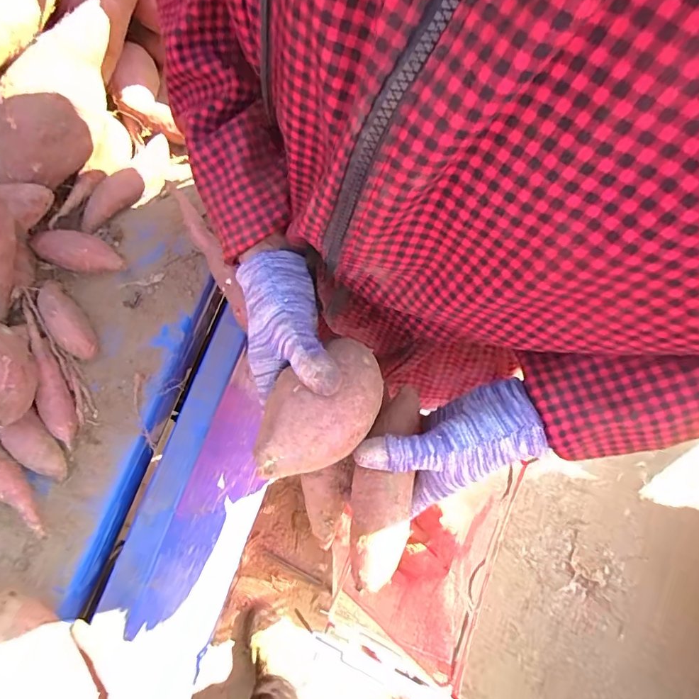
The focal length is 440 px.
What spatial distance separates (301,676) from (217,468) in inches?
37.82

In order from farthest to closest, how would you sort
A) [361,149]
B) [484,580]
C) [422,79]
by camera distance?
[484,580] → [361,149] → [422,79]

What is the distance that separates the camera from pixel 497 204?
0.20 meters

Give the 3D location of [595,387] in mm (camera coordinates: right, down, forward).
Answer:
(151, 25, 296)

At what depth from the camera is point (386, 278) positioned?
0.968 ft

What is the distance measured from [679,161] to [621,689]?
62.72 inches

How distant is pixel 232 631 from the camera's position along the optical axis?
1147 millimetres

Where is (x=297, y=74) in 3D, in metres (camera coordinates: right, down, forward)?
(-0.026, -0.129, 0.212)

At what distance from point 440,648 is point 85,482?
0.60 m

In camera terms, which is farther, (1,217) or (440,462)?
(1,217)

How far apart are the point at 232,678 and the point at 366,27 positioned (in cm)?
142.7

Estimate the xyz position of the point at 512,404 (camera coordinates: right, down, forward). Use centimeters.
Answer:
(10.9, 3.9, 31.7)

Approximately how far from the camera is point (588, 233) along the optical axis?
19.1 centimetres

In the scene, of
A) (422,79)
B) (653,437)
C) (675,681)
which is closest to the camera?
(422,79)

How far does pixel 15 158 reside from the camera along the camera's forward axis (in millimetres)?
408

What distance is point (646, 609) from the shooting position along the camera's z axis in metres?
1.32

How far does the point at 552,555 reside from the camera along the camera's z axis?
51.92 inches

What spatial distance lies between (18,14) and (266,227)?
0.999ft

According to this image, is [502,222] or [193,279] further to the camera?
[193,279]

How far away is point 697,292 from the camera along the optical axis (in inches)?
7.60

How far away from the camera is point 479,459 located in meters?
0.30

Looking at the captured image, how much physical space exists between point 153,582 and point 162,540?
1.68 inches

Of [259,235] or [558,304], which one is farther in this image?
[259,235]
